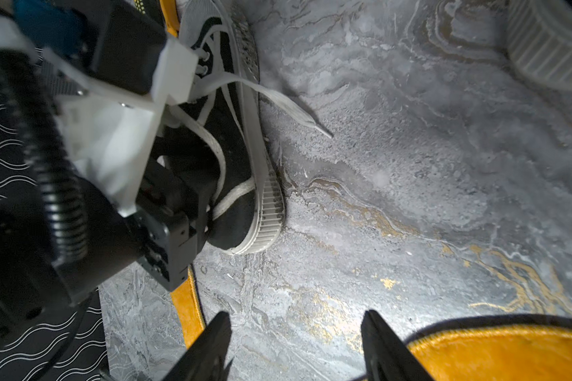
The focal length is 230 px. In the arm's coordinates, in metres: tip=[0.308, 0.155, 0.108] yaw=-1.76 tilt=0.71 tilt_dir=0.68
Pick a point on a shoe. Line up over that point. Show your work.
Shoe: pixel (213, 42)
Where the gripper would land: (368, 261)
Gap right in the image: about -0.139 m
Gap up in the image: about 0.185 m
Image right, in the arm's axes = (cos(yaw), sin(yaw)) = (cos(-1.76), sin(-1.76)) = (-0.188, -0.982)
Image up, in the arm's axes = (-sin(yaw), cos(yaw)) = (0.982, -0.188)
Move = gap right * image right + gap up * image up = -0.139 * (-0.188, -0.982) + 0.185 * (0.982, -0.188) = (0.208, 0.102) m
New position = tip + move = (0.308, 0.155) + (0.208, 0.102) = (0.516, 0.257) m
Distance to move = sqrt(0.208^2 + 0.102^2) = 0.232 m
Already lined up (within 0.02 m)? 0.232 >= 0.02, so no
